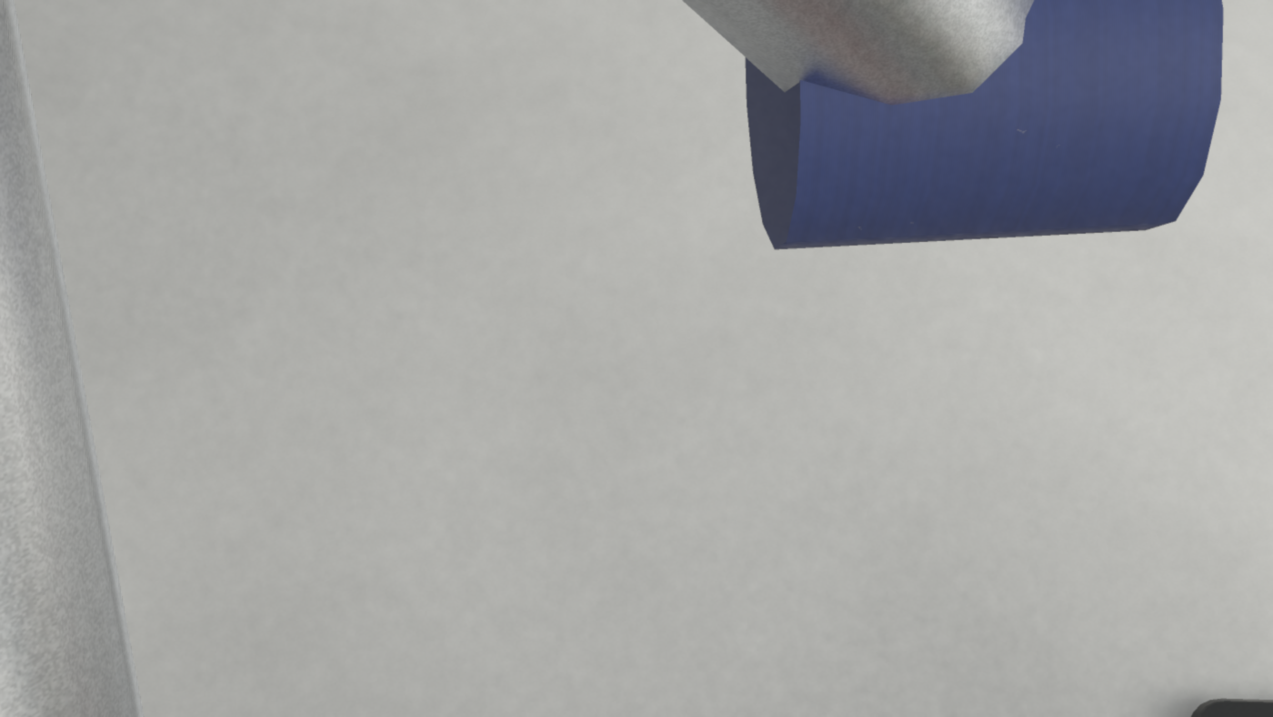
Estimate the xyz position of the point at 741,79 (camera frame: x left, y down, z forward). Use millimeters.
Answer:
(-39, -104, 605)

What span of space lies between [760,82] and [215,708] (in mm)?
246

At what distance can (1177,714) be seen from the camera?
1.420ft

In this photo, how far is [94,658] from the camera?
0.557 ft

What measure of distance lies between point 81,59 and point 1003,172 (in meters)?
0.453

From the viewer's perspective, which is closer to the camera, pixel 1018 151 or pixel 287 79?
pixel 1018 151

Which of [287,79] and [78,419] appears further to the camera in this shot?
[287,79]

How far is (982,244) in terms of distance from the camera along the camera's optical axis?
21.62 inches

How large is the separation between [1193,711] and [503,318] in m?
0.238

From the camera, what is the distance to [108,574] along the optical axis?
6.82 inches

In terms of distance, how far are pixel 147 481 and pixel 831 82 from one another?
1.006 ft

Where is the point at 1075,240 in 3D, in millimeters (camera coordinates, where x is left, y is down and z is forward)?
(-149, -40, 551)

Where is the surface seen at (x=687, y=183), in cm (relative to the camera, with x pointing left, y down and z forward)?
(-1.8, -6.1, 56.7)

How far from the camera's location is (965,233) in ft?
0.871

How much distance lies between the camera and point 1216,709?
0.425 m

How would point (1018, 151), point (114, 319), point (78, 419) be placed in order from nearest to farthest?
point (78, 419)
point (1018, 151)
point (114, 319)

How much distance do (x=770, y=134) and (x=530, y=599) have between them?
0.217 metres

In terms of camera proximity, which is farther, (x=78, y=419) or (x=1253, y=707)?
(x=1253, y=707)

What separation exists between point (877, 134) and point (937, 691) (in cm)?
23.3

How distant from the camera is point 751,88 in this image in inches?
11.47

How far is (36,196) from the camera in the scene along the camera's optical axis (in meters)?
0.154

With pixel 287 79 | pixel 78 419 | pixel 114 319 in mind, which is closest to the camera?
pixel 78 419

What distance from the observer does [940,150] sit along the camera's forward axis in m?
0.247
